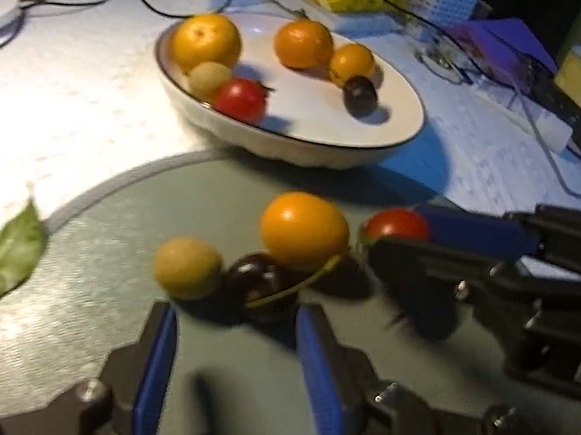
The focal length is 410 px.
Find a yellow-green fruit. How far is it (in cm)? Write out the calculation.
Location: (188, 266)
Edge pixels: (152, 269), (222, 269)
Size in the image = 222 - 152 = 70 px
True size ~ 2.5 cm
Distance from the camera = focal length * true size / size in the image = 410 * 2.5 / 70 = 14.6 cm
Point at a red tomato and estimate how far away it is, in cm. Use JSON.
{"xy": [396, 226], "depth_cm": 14.9}
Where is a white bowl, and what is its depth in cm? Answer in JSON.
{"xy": [396, 119], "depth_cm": 25.2}
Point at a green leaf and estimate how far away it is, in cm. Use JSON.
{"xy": [2, 261], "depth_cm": 14.6}
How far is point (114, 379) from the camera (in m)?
0.08
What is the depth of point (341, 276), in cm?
17.6
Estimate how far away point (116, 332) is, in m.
0.14
